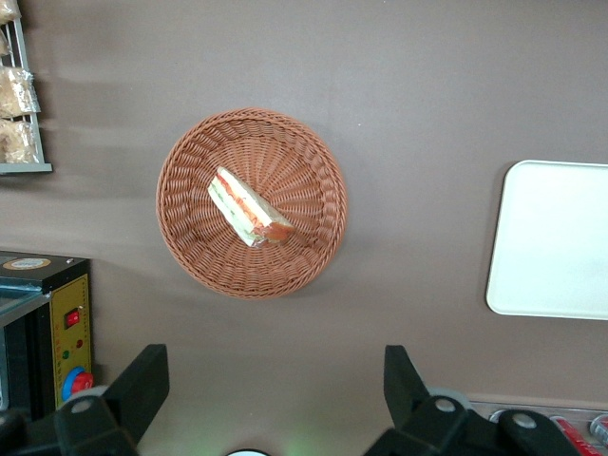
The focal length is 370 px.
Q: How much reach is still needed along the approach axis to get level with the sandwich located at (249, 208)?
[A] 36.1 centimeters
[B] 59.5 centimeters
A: [A] 36.1 centimeters
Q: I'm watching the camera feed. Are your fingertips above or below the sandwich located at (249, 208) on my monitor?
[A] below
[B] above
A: [A] below
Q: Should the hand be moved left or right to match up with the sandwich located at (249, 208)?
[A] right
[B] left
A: [B] left
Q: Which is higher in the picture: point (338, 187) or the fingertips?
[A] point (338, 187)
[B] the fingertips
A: [A] point (338, 187)
